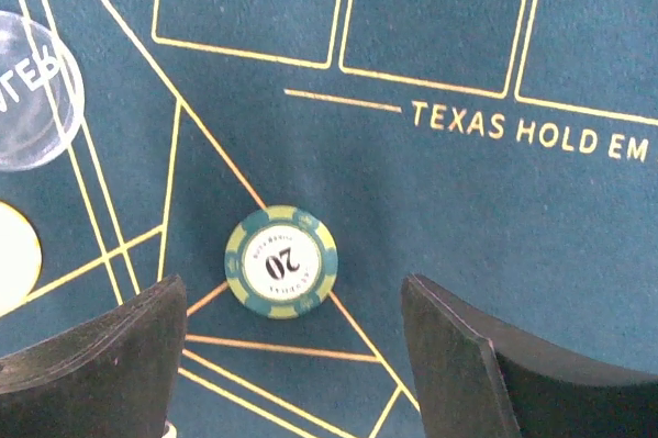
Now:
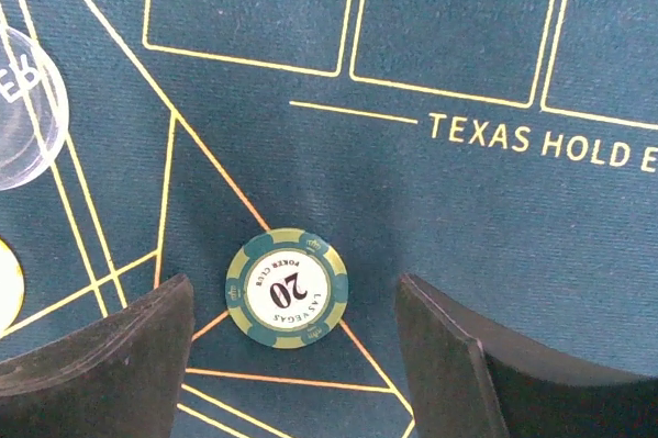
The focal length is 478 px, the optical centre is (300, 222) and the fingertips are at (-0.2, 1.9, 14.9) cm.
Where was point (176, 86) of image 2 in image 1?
[181, 75]
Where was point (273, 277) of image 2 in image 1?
[268, 251]
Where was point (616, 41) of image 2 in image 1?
[583, 36]
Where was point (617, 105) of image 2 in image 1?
[585, 96]
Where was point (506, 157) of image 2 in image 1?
[483, 143]
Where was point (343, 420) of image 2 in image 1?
[332, 387]
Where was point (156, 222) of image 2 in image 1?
[162, 200]
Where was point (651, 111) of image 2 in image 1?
[617, 101]
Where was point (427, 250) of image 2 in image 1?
[410, 228]
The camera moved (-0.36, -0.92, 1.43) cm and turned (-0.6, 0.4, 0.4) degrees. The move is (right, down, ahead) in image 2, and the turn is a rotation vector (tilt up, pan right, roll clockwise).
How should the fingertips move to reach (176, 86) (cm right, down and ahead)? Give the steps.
In image 1: (181, 75)
Lens distortion: small
Corrected for the turn = (181, 75) rotated by (0.6, -0.4, -0.4) degrees = (176, 70)
Parallax in y = 70 - 86 = -16 px
Pixels from centre = 70 - 222 = -152 px
Depth = (focal length * move down - pixels from centre * move ahead) / parallax = (478 * (-0.92) - (-152) * 1.43) / (-16) = (-439.76 - (-217.36)) / (-16) = -222.4 / (-16) = 13.9 cm
Right of the camera = (x - centre x) * depth / focal length = (176 - 300) * 13.9 / 478 = -3.6 cm
Down from the camera = (y - centre y) * depth / focal length = (86 - 222) * 13.9 / 478 = -4.0 cm
From the fingertips = (right, down, depth) - fingertips = (-3.6, -4.0, 13.9) - (-0.2, 1.9, 14.9) = (-3.4, -5.9, -1.0) cm
Is that point where the fingertips would close? no
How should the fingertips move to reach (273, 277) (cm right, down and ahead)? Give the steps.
In image 1: (268, 251)
Lens distortion: small
Corrected for the turn = (268, 251) rotated by (0.6, -0.4, -0.4) degrees = (265, 246)
Parallax in y = 246 - 277 = -31 px
Pixels from centre = 246 - 222 = 24 px
Depth = (focal length * move down - pixels from centre * move ahead) / parallax = (478 * (-0.92) - 24 * 1.43) / (-31) = (-439.76 - 34.32) / (-31) = -474.08 / (-31) = 15.3 cm
Right of the camera = (x - centre x) * depth / focal length = (273 - 300) * 15.3 / 478 = -0.9 cm
Down from the camera = (y - centre y) * depth / focal length = (277 - 222) * 15.3 / 478 = 1.8 cm
From the fingertips = (right, down, depth) - fingertips = (-0.9, 1.8, 15.3) - (-0.2, 1.9, 14.9) = (-0.7, -0.1, 0.4) cm
Is that point where the fingertips would close? yes
